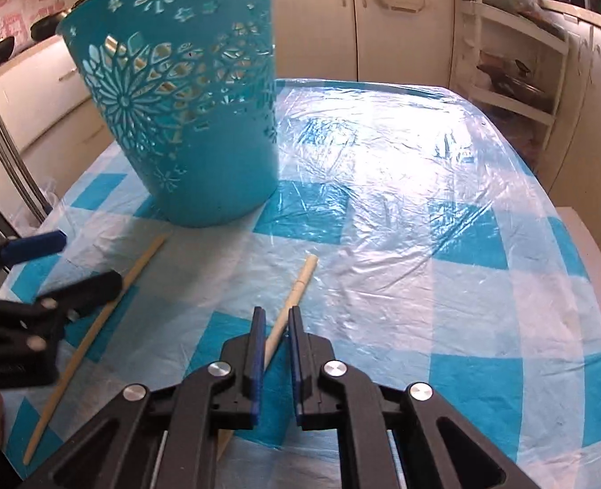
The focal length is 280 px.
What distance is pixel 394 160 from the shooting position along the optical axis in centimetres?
20.9

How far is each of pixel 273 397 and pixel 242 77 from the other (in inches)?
5.87

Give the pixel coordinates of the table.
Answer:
(434, 218)

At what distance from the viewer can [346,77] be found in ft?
3.062

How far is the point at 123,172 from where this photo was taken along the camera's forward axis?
0.240 m

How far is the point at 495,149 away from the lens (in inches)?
8.40

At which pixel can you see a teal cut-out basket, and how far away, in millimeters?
(189, 128), 119 millimeters

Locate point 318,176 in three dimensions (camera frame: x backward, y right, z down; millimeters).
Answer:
(-201, 14, -50)

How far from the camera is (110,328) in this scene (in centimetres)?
12.8

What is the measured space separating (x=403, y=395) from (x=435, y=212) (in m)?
0.134

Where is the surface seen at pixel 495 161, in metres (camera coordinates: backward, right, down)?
(-0.201, 0.185, -0.078)

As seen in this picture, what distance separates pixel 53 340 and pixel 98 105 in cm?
12.2

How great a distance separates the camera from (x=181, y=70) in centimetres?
9.4

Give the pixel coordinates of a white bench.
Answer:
(595, 272)

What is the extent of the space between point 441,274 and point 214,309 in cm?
12.5

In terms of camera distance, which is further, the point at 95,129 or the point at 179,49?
the point at 95,129

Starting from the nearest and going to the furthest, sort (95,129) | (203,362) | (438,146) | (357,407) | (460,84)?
(357,407), (203,362), (438,146), (460,84), (95,129)

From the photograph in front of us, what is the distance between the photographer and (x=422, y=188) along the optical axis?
185 mm

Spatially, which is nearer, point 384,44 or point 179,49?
point 179,49

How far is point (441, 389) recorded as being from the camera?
0.098 metres
